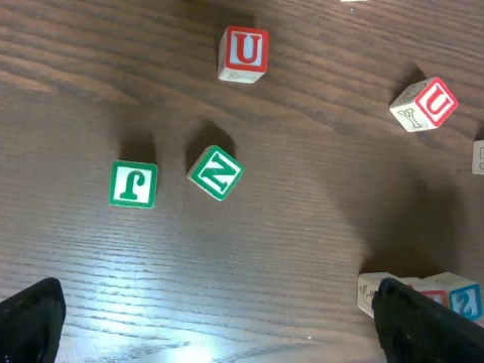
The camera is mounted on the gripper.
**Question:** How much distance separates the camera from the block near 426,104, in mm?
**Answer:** 254 mm.

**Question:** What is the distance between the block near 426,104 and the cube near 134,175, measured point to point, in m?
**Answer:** 0.229 m.

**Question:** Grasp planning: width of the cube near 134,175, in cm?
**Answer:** 2.9 cm.

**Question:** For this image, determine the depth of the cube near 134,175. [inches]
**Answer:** 8.7 in.

